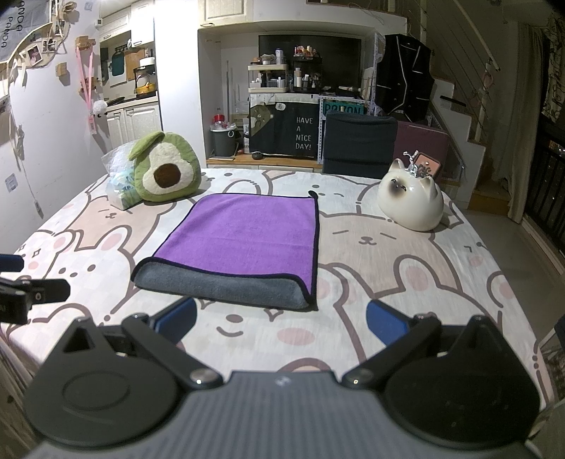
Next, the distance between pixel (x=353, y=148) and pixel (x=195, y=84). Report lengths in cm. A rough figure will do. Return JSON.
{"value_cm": 154}
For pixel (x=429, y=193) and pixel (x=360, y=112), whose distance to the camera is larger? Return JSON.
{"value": "pixel (x=360, y=112)"}
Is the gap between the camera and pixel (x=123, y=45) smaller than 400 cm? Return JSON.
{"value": true}
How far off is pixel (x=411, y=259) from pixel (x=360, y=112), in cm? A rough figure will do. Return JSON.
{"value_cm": 186}
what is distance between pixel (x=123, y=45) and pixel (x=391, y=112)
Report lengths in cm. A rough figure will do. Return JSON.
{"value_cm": 303}
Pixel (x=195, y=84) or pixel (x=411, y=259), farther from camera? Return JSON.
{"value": "pixel (x=195, y=84)"}
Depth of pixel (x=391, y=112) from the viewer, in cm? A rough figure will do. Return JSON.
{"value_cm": 179}
